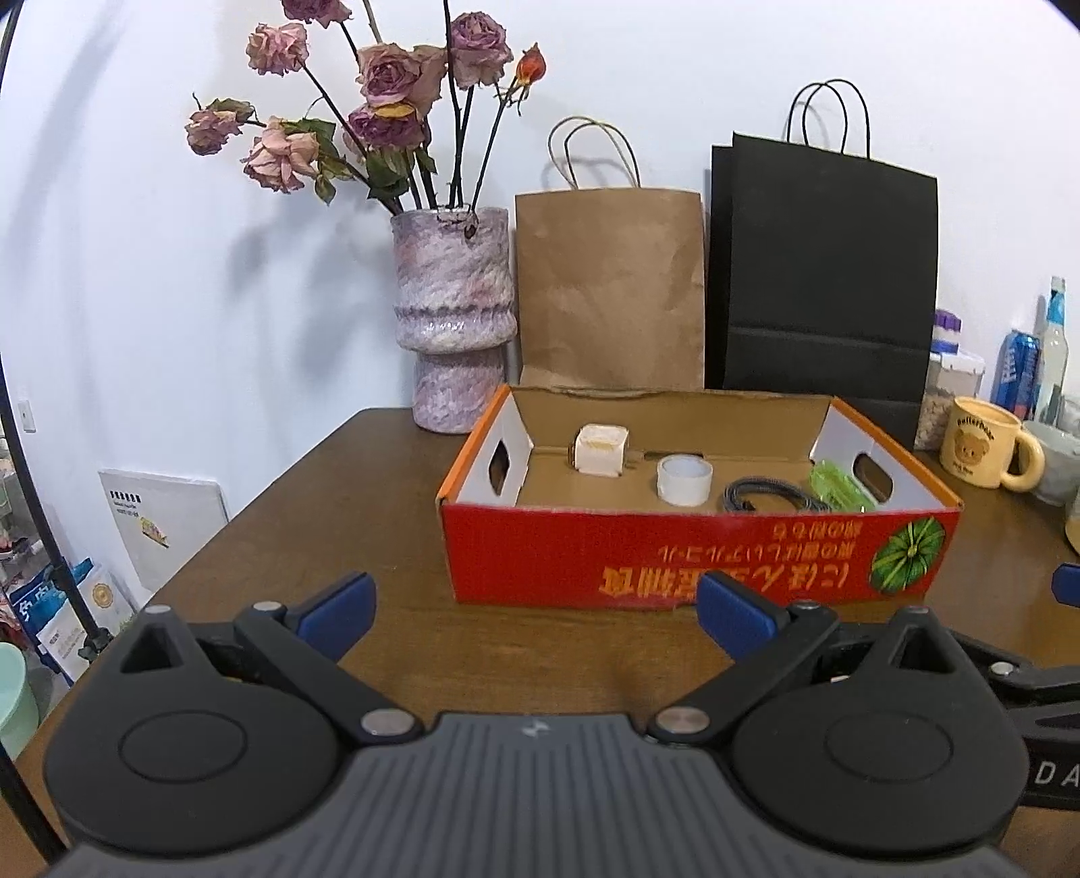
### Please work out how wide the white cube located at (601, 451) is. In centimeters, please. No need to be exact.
~4 centimeters

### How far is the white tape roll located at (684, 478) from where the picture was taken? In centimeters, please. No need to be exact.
~38 centimeters

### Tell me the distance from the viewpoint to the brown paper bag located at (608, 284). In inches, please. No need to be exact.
~20 inches

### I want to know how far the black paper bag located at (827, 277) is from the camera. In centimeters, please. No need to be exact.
~43 centimeters

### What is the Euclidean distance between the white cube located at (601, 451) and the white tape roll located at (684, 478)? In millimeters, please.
~81 millimeters

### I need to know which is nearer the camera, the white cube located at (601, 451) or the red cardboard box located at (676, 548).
The red cardboard box

